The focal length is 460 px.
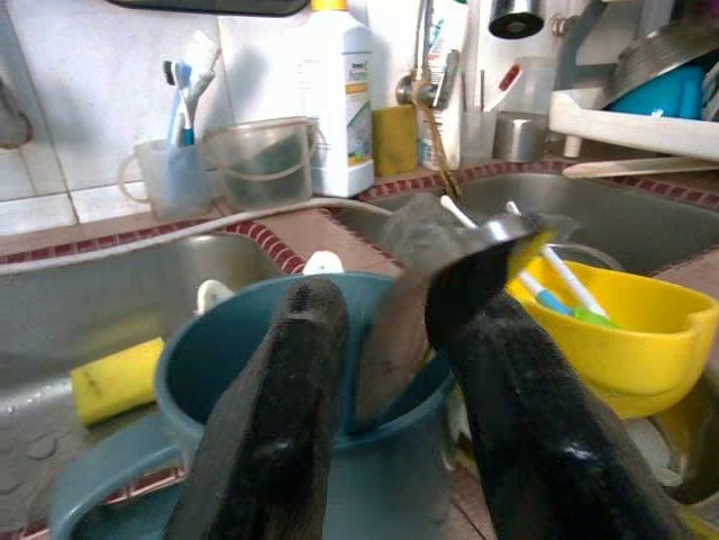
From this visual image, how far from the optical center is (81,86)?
18.64 inches

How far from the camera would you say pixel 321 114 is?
1.740 ft

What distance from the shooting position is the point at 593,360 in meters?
0.147

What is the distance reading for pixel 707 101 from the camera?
0.621 metres

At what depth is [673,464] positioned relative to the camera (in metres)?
0.186

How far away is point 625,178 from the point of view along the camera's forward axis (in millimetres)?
628

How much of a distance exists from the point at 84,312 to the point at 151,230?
108mm

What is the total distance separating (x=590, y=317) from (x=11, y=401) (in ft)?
1.756

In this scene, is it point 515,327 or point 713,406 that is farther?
point 713,406

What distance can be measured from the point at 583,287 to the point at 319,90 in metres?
0.388

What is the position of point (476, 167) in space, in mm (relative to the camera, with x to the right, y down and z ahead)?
(179, -156, 695)

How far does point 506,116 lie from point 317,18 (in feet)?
1.141

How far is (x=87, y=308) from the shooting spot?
1.526ft

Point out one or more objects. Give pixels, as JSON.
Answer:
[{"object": "blue mug", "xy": [207, 362]}, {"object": "metal spoon", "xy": [410, 305]}]

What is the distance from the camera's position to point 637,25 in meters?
0.800

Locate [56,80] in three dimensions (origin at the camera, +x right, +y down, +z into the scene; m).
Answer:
(-0.313, -0.193, 0.462)

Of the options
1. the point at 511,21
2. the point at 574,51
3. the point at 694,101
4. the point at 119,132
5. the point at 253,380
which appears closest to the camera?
the point at 253,380

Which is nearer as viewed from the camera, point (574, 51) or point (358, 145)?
point (358, 145)
